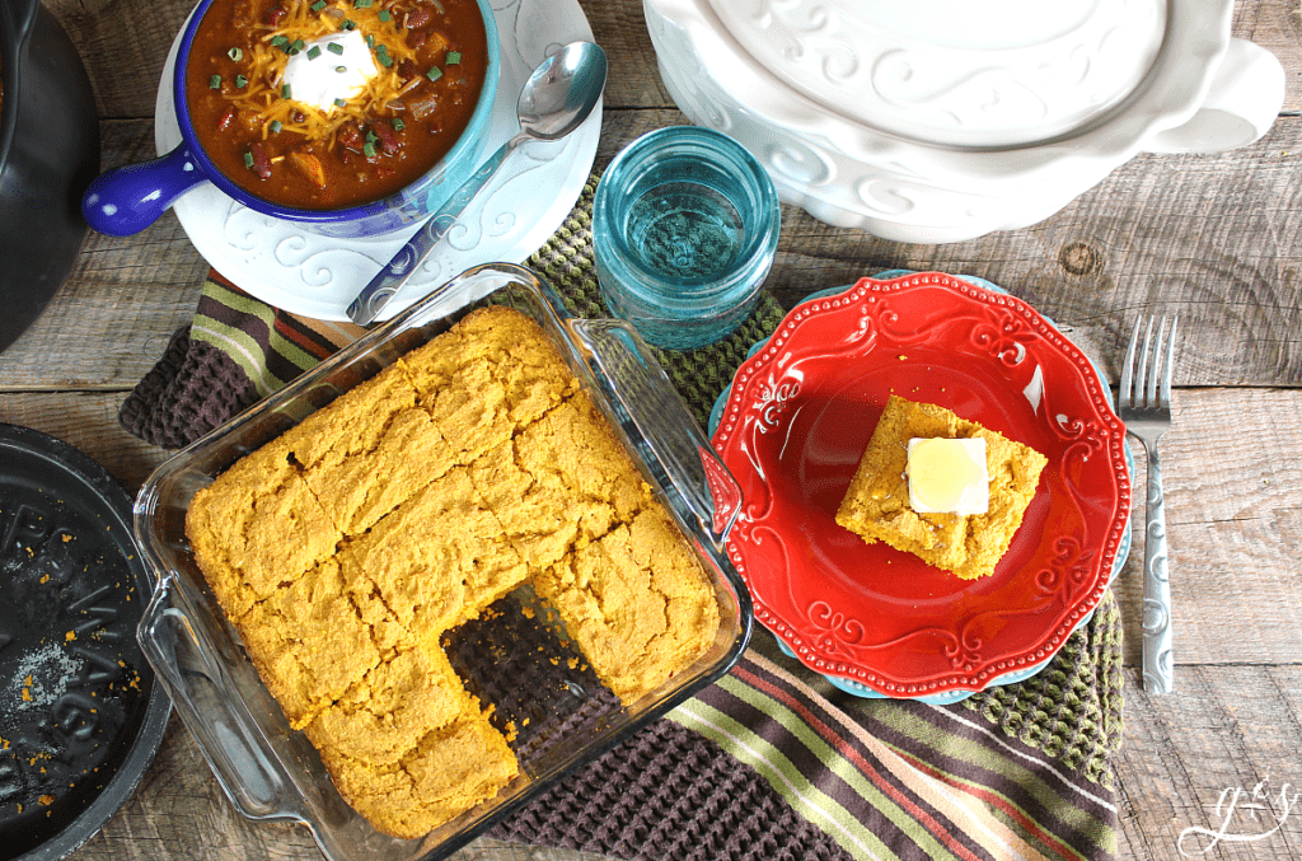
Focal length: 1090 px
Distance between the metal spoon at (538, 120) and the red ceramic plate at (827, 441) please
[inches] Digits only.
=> 8.3
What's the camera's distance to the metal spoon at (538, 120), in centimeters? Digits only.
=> 51.5
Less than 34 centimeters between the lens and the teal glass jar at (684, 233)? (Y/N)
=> N
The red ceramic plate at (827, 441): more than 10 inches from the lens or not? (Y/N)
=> Y
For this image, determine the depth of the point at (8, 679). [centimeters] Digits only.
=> 56.8
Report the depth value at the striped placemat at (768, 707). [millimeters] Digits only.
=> 564
